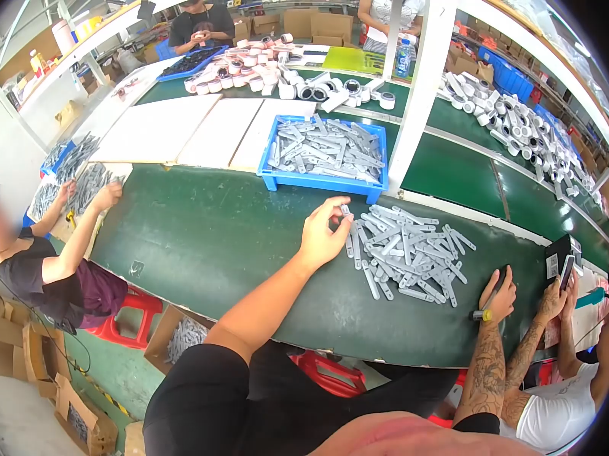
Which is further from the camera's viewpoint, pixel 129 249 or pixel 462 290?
pixel 129 249

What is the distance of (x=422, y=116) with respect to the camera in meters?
0.350

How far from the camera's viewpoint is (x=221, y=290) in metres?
0.498

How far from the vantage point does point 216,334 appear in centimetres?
37.0

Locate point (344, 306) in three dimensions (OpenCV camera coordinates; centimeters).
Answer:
(8.7, 16.6, 47.5)

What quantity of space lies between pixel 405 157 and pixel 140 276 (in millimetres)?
728

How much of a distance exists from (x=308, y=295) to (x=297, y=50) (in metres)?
1.186

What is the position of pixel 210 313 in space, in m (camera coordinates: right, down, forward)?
(-0.213, 0.197, 0.478)

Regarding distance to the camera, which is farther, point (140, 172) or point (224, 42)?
point (224, 42)

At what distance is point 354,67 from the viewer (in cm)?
103.5

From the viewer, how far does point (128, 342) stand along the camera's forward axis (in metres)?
0.873

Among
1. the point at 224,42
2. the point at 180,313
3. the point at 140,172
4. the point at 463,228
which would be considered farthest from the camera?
the point at 224,42

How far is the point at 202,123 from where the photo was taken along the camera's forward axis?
74.6cm

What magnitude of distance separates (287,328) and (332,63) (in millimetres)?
1207

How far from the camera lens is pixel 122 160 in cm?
70.6

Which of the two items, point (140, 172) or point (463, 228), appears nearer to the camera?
point (463, 228)

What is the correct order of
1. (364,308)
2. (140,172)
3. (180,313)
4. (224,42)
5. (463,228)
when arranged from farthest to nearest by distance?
(224,42), (180,313), (140,172), (463,228), (364,308)

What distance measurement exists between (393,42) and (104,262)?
54.22 inches

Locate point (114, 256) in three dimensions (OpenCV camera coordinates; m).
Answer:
(-0.586, 0.084, 0.543)

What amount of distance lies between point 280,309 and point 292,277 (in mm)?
69

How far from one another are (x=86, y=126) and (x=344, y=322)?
1.728 m

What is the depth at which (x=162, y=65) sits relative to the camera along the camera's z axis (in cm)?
108.9

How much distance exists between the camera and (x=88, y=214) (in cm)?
48.1
